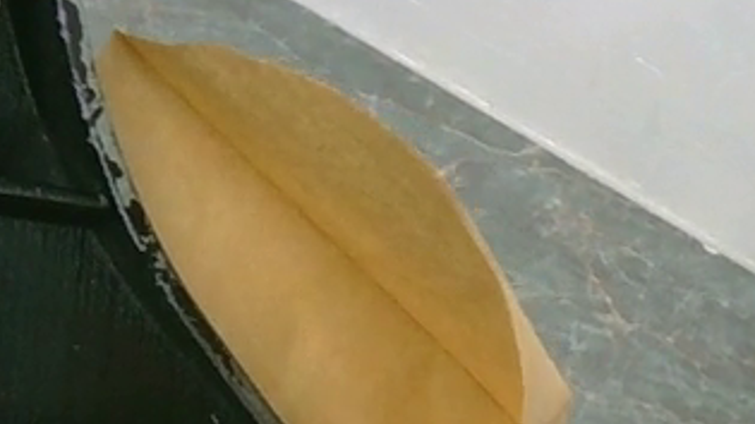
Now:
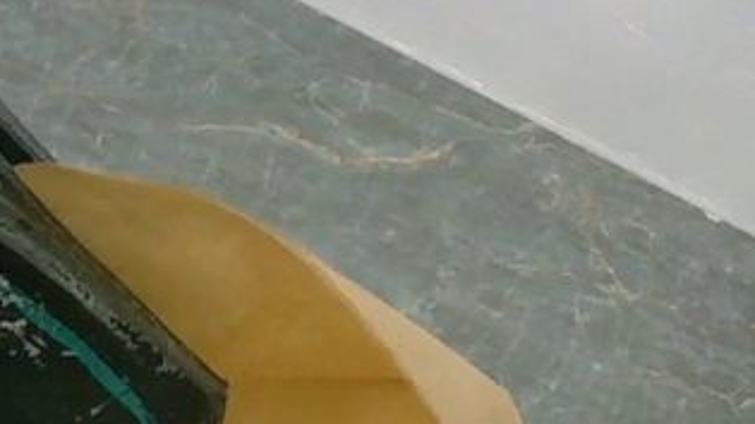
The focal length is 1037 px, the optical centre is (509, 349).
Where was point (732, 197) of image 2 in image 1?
[731, 231]
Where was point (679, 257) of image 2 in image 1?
[676, 289]
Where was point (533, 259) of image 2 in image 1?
[532, 285]
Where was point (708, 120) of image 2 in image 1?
[712, 156]
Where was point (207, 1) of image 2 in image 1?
[217, 5]
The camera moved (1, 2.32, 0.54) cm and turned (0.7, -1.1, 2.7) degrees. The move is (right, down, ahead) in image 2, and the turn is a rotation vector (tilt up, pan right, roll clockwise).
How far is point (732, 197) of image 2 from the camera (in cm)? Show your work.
Same point in image 1: (731, 231)
Lens distortion: small
With the camera's turn undone = (731, 231) rotated by (-0.7, 1.1, -2.7) degrees = (746, 233)
Disparity in y = 233 − 197 = 36 px
Pixels from centre = 233 − 349 = -116 px
Depth = (focal length × move down − pixels from centre × move ahead) / disparity = (1037 × 2.32 − (-116) × 0.54) / 36 = (2405.84 − (-62.64)) / 36 = 2468.48 / 36 = 68.6 cm
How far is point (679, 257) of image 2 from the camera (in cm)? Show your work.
Same point in image 1: (676, 289)
Lens distortion: small
With the camera's turn undone = (676, 289) rotated by (-0.7, 1.1, -2.7) degrees = (694, 293)
Disparity in y = 293 − 257 = 36 px
Pixels from centre = 293 − 349 = -56 px
Depth = (focal length × move down − pixels from centre × move ahead) / disparity = (1037 × 2.32 − (-56) × 0.54) / 36 = (2405.84 − (-30.24)) / 36 = 2436.08 / 36 = 67.7 cm
